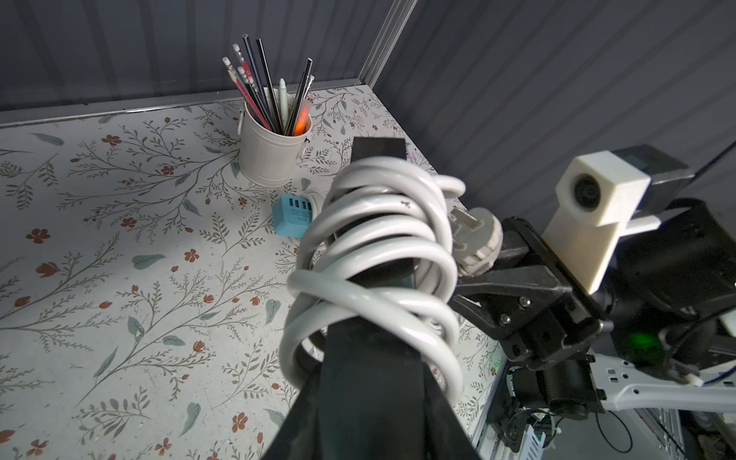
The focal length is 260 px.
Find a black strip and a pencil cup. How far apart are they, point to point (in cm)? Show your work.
Black strip: at (101, 51), depth ≈ 35.0 cm
Pencil cup: at (269, 150), depth ≈ 38.0 cm
Difference across the image ≈ 24.8 cm
Depth difference = 38.0 - 35.0 = 3.0 cm
Distance = √(difference across the image² + depth difference²) = √(24.8² + 3.0²) = 25.0 cm
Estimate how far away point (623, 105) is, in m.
0.479
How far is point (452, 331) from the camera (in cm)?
8.6
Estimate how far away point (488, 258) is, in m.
0.149
